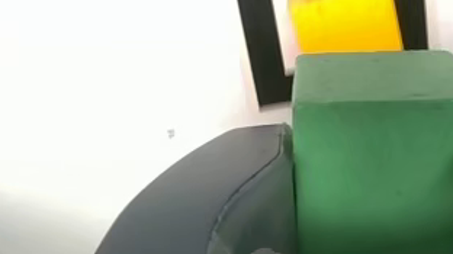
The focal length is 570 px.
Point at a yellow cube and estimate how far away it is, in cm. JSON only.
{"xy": [344, 15], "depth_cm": 22.1}
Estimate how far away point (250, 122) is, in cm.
32.4
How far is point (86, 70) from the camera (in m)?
0.31
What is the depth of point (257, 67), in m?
0.31
